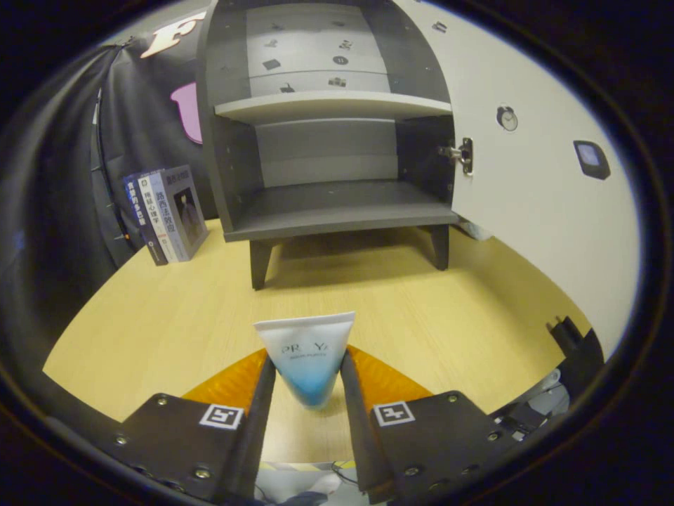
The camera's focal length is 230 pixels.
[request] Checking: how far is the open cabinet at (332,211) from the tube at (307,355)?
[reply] About 275 mm apart.
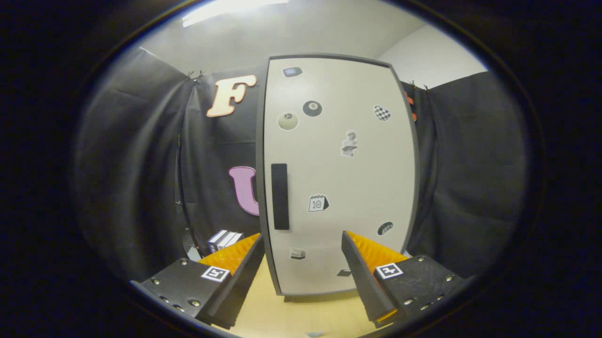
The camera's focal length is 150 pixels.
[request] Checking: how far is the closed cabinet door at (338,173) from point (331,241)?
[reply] About 174 mm apart.
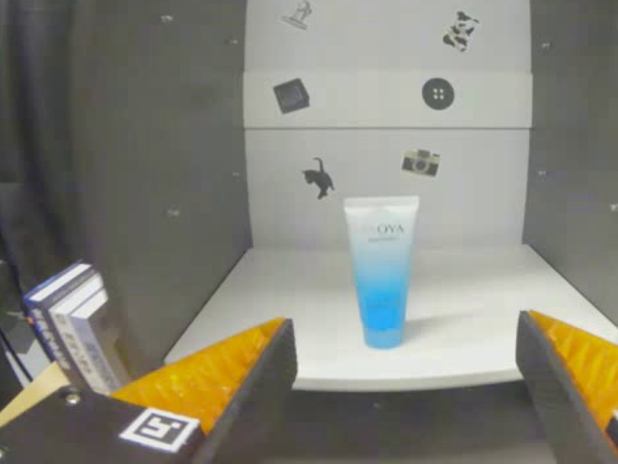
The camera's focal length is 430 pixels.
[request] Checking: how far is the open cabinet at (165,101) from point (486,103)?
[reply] About 356 mm apart.
